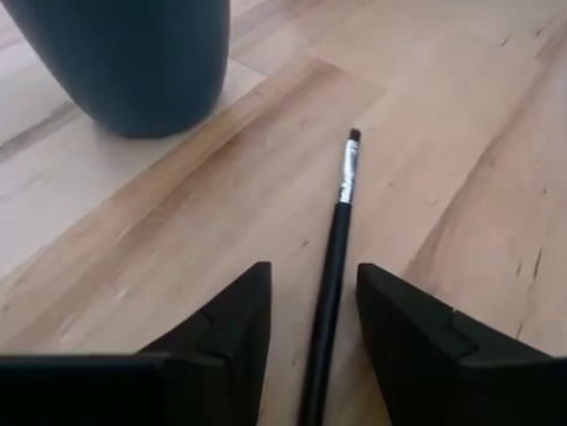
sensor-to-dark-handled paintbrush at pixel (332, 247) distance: 11.7 cm
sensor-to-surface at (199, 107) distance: 14.6 cm
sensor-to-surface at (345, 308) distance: 10.8 cm
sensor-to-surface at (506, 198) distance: 13.1 cm
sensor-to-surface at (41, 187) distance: 13.2 cm
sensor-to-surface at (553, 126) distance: 15.2 cm
